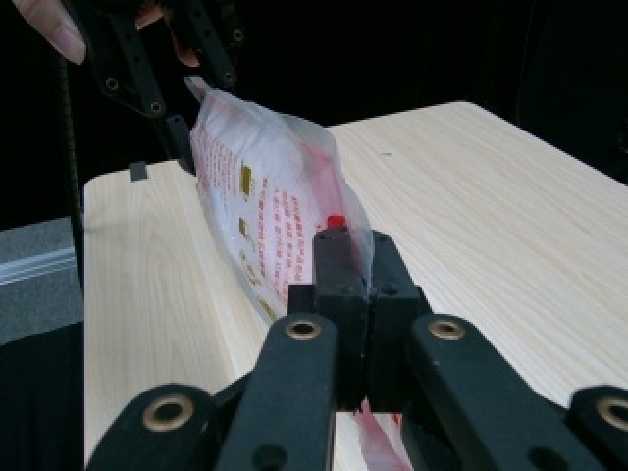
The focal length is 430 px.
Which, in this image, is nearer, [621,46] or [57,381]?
[57,381]

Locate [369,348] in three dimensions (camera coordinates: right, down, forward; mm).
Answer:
(11, 21, 81)

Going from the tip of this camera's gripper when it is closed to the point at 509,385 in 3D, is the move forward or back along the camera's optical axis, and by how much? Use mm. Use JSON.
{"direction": "back", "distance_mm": 54}

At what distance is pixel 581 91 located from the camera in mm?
1362

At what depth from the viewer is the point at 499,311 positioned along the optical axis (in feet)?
1.18

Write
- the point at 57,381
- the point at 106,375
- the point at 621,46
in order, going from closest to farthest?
the point at 106,375 → the point at 57,381 → the point at 621,46

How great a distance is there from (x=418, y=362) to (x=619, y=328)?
1.190 feet

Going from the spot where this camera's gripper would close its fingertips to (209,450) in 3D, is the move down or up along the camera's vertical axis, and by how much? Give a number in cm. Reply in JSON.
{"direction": "down", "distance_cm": 2.2}

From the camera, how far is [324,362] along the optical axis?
2.49 inches

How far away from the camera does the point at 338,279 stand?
0.09m

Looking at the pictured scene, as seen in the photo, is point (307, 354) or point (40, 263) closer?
point (307, 354)

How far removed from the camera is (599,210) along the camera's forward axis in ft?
1.53

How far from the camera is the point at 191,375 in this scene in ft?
1.05

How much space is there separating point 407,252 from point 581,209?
0.706 ft

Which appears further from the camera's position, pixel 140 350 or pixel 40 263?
pixel 40 263

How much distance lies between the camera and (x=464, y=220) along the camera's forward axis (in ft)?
1.50

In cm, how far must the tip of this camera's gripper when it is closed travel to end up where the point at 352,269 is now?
2.2

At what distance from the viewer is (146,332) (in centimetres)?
35.1

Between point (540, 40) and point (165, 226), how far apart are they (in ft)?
4.54

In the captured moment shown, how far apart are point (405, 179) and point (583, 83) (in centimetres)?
118.3

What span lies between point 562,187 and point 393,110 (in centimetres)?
114.4

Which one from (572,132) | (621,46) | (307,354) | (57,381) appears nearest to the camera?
(307,354)

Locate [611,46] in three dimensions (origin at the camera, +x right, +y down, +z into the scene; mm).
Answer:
(884, -564, 1264)

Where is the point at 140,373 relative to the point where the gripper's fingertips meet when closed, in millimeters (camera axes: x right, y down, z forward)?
(-140, 98, 209)

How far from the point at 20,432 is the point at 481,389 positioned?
43.6 centimetres

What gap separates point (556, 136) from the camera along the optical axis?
4.809ft

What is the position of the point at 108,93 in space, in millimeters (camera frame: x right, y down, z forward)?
(-100, -69, 206)
